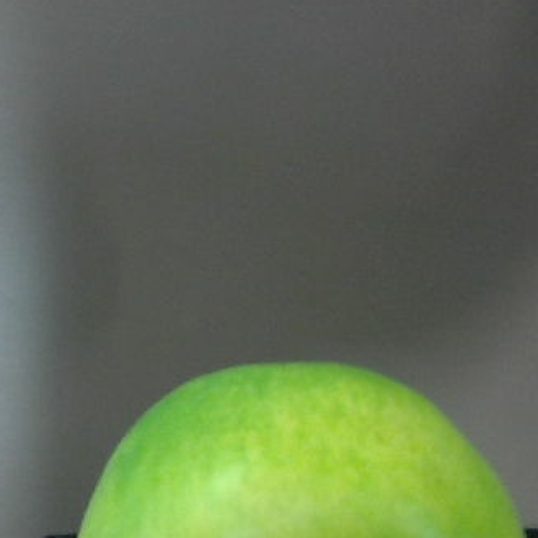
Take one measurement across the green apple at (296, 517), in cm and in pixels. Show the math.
True span ≈ 8.0 cm
Endpoints: (83, 517), (517, 517)
Apparent span = 517 - 83 = 434 px
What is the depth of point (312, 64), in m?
0.21
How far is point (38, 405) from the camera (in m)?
0.24
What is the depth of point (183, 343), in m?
0.24
